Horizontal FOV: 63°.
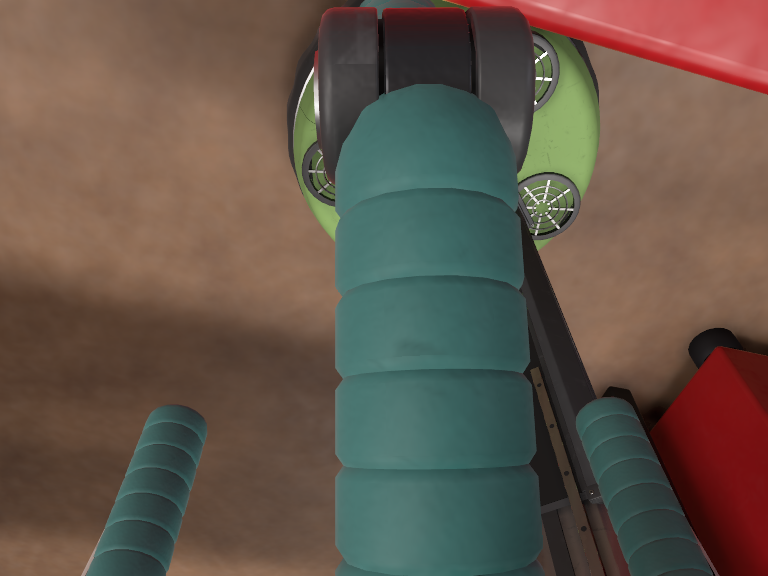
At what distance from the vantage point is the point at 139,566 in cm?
11.2

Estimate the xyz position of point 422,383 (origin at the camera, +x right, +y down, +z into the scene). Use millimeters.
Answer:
(2, 6, 38)

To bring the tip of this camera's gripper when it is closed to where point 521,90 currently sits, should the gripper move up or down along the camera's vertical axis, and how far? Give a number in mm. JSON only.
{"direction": "up", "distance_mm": 21}

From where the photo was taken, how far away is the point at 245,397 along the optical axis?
5.694ft

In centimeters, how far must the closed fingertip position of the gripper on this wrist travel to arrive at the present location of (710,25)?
31.9

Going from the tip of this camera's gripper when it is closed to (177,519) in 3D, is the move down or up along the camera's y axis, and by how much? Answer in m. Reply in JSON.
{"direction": "down", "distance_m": 0.040}

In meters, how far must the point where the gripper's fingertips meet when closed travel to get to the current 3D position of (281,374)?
1.596

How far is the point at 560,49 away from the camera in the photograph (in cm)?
97.2

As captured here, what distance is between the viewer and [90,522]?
2.072 m

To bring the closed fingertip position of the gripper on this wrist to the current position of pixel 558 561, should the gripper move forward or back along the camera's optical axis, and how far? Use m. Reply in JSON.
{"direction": "forward", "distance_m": 0.427}

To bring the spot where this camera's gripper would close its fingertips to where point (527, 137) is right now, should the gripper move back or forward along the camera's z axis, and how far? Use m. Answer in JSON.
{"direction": "back", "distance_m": 0.084}

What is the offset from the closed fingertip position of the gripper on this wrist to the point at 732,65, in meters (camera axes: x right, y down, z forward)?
(0.200, -0.136, 0.230)

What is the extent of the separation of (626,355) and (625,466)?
1662 mm

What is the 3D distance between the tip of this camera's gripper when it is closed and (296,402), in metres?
1.670

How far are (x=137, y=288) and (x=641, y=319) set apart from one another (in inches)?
49.72

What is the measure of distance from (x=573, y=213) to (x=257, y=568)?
1.809 metres

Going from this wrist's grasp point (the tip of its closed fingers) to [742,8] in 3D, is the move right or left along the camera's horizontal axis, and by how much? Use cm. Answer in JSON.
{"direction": "right", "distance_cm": 19.5}

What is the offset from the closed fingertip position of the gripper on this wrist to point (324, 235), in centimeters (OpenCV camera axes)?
(-13.8, -12.7, 129.6)

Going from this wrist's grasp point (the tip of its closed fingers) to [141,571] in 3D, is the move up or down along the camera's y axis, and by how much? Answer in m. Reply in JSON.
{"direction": "down", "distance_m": 0.044}

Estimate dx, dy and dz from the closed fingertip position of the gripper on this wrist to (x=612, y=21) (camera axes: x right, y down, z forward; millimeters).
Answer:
(124, -154, 213)
